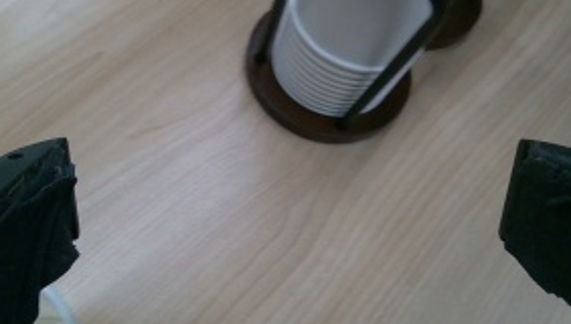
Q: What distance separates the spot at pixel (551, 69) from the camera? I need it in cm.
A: 33.3
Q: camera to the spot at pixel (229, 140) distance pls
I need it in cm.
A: 26.0
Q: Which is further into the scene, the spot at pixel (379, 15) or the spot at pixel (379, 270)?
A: spot at pixel (379, 270)
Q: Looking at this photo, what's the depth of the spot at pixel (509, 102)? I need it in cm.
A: 31.4
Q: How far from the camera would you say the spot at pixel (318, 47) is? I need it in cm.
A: 21.9
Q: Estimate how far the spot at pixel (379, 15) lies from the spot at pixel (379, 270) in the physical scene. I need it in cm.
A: 13.5
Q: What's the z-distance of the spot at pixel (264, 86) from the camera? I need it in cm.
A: 26.6
